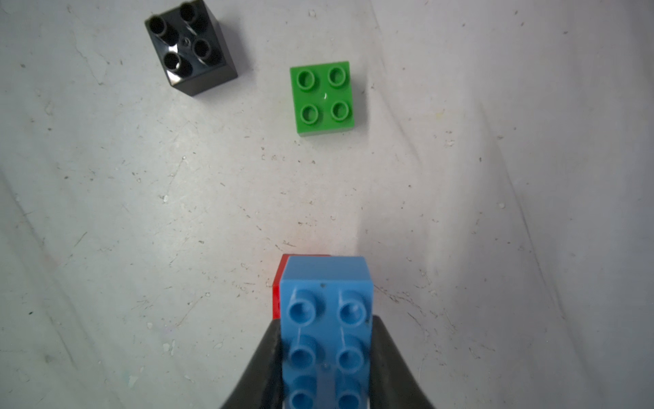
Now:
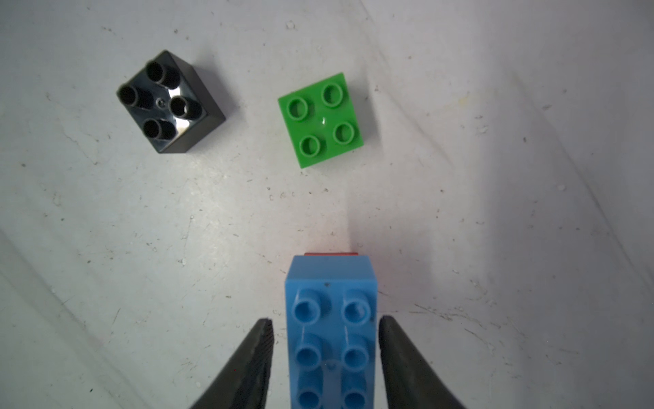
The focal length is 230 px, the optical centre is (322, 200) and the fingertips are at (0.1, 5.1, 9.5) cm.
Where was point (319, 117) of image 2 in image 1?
[322, 92]
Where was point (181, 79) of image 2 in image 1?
[209, 27]
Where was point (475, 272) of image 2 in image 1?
[425, 263]
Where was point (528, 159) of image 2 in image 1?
[480, 176]
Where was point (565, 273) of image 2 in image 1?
[494, 278]
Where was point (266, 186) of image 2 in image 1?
[261, 146]
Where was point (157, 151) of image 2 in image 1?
[170, 84]
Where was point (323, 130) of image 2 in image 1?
[323, 103]
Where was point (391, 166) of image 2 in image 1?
[372, 155]
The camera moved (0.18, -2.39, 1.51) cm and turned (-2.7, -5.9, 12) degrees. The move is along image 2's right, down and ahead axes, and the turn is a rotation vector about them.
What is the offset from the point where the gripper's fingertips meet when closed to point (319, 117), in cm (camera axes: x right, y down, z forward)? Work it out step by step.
In image 1: (322, 92)
Lens distortion: small, but non-square pixels can throw off triangulation
Estimated depth ≈ 10.6 cm
Right of the camera ≈ -0.1 cm
Down from the camera ≈ -3.5 cm
From the fingertips = (right, down, depth) − fingertips = (-0.1, -3.5, 10.6) − (0.1, 5.1, 9.5) = (-0.2, -8.6, 1.1) cm
Between the fingers? no
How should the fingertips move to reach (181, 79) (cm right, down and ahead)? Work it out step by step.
In image 1: (209, 27)
Lens distortion: small, but non-square pixels can throw off triangulation
Estimated depth ≈ 10.5 cm
Right of the camera ≈ -6.5 cm
Down from the camera ≈ -5.1 cm
From the fingertips = (right, down, depth) − fingertips = (-6.5, -5.1, 10.5) − (0.1, 5.1, 9.5) = (-6.6, -10.2, 1.0) cm
Between the fingers? no
